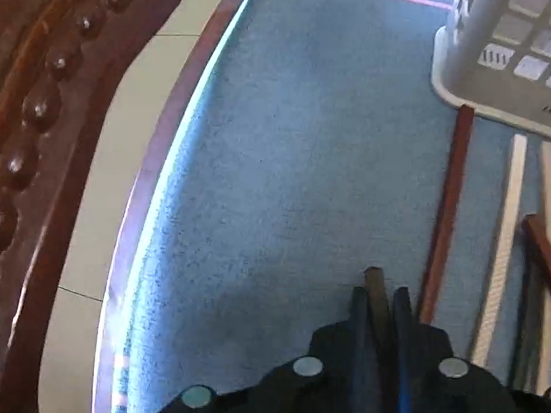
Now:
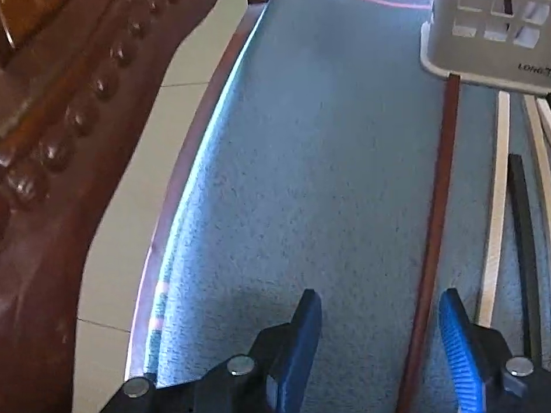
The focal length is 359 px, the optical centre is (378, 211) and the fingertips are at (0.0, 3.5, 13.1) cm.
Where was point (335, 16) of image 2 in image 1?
[337, 6]
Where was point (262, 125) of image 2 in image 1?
[247, 128]
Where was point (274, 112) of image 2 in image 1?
[261, 115]
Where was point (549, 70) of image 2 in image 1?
out of view
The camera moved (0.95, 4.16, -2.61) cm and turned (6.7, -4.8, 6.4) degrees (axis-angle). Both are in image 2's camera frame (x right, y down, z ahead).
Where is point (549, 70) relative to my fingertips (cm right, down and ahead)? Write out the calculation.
Same point in image 1: out of view, so can't triangulate
Estimated depth ≈ 18.4 cm
Right of the camera ≈ 10.2 cm
Down from the camera ≈ -8.4 cm
From the fingertips = (right, down, depth) − fingertips = (10.2, -8.4, 18.4) − (0.0, 3.5, 13.1) = (10.2, -11.9, 5.3) cm
Would closing now pinch that exact spot? no
